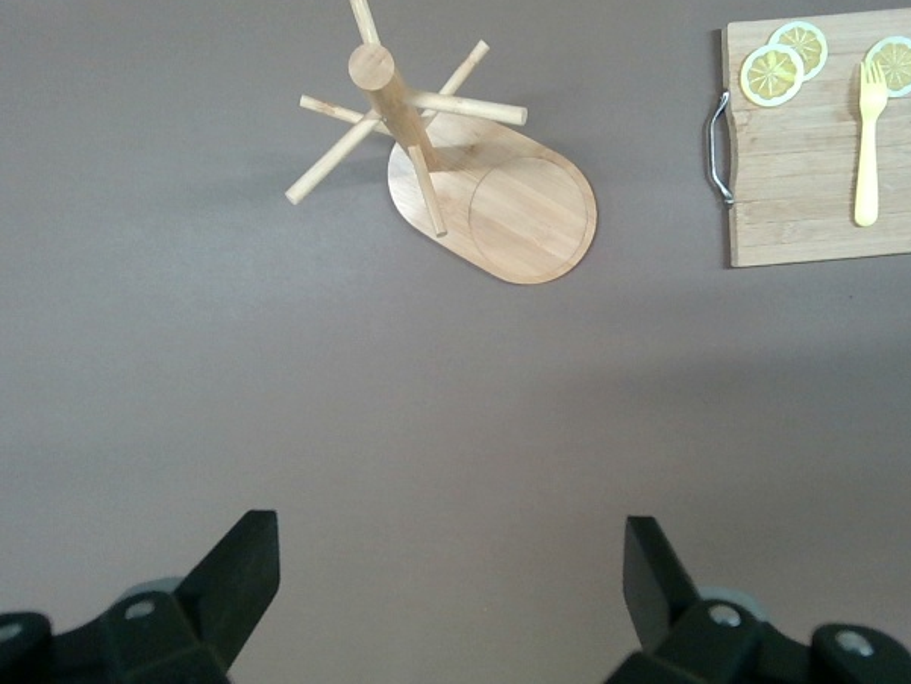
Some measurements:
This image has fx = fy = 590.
move needed by the fingertips to reach the wooden rod located at (416, 153), gripper frame
A rough figure will do. Write numbers in words. left by five centimetres, up by seventeen centimetres and forward by thirty-one centimetres
